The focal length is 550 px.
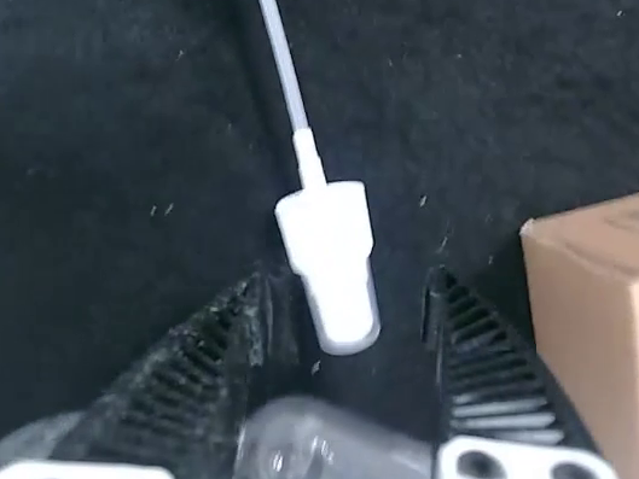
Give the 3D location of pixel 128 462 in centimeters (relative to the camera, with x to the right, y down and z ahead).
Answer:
(-2.8, 3.3, 8.2)

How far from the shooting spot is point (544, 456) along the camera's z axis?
0.081 m

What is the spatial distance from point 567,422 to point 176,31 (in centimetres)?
12.2

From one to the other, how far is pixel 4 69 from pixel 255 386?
0.110 meters

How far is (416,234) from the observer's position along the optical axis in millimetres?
159

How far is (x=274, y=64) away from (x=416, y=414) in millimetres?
114

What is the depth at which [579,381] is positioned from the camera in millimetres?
145

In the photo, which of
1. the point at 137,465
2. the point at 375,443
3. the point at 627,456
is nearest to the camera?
the point at 137,465

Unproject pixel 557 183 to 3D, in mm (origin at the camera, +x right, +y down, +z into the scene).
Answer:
(69, -16, 159)

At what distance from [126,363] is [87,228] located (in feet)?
0.135

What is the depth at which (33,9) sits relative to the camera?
134mm

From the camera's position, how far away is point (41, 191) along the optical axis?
0.145m

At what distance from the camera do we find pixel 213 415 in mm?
93

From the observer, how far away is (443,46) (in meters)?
0.146

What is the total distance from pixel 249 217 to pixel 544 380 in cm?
8.6

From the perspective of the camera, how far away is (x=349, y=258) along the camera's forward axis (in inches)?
5.46

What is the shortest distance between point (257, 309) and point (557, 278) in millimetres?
79

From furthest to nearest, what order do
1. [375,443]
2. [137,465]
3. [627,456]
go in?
[375,443] → [627,456] → [137,465]

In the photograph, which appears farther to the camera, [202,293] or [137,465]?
[202,293]

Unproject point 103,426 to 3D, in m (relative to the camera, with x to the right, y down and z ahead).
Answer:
(-0.034, 0.029, 0.088)

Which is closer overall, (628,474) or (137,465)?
(137,465)

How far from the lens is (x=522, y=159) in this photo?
6.16 inches
